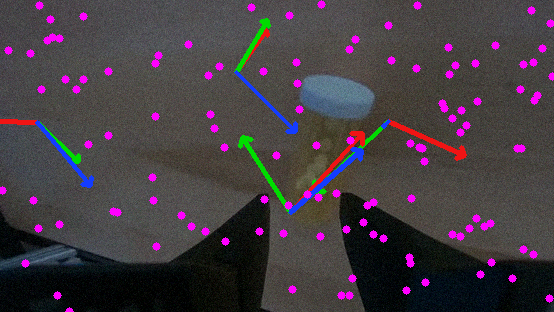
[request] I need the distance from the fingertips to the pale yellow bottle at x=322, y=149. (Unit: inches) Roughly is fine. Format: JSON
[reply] {"estimate_in": 1}
